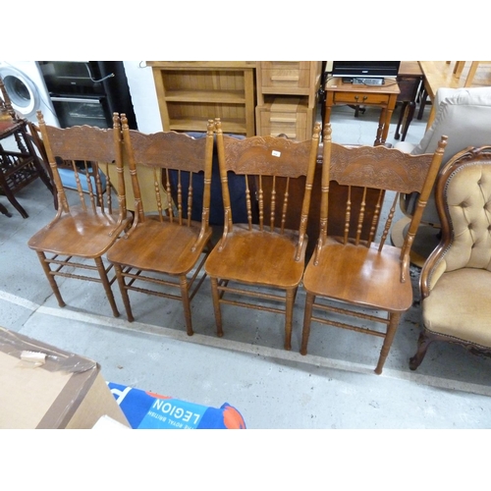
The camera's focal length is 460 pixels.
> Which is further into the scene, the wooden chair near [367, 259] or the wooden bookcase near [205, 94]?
wooden bookcase
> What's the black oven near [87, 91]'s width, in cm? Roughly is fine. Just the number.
69
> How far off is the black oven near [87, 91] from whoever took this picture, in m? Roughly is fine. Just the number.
3.43
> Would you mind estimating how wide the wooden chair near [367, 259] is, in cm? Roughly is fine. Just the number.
39
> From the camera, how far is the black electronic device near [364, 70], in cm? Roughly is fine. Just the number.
303
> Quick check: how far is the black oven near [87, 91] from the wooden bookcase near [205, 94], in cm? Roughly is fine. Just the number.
95
